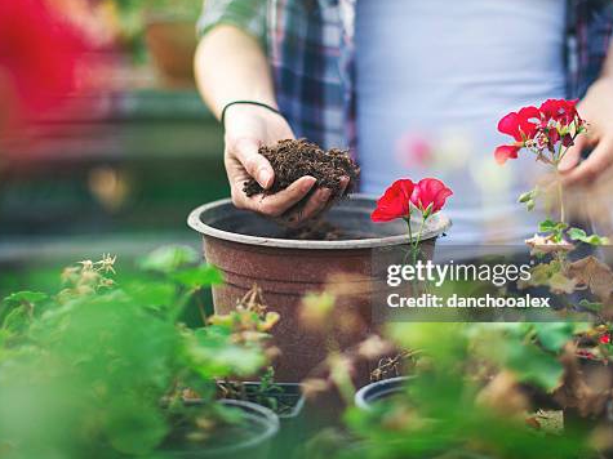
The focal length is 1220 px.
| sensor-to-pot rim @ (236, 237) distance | 1223 mm |
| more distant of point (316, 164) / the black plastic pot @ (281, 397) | point (316, 164) |
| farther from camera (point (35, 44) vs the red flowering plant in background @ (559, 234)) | the red flowering plant in background @ (559, 234) |
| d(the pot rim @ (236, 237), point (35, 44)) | 400 mm |
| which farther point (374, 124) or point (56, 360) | point (374, 124) |
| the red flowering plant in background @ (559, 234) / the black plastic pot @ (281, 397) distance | 310 mm |
